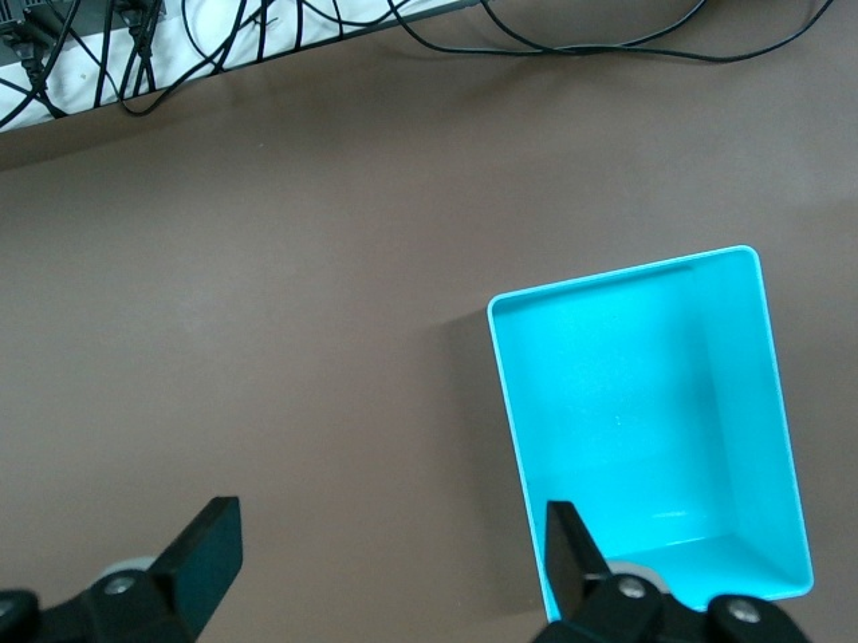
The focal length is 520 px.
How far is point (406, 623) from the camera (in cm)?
57.5
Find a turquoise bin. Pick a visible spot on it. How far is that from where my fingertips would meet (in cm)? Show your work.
Where the fingertips would meet: at (398, 512), depth ~ 16.4 cm
Turquoise bin: at (641, 387), depth ~ 55.5 cm
Ahead = object depth - fingertip depth = 55.5 - 16.4 = 39.1 cm
Right of the fingertips ~ 23.5 cm
Down from the fingertips ~ 0.9 cm
Straight-line distance = sqrt(ahead**2 + right**2 + down**2) = sqrt(39.1**2 + 23.5**2 + 0.9**2) = 45.6 cm
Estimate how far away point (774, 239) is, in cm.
54.8
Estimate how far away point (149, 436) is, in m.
0.580
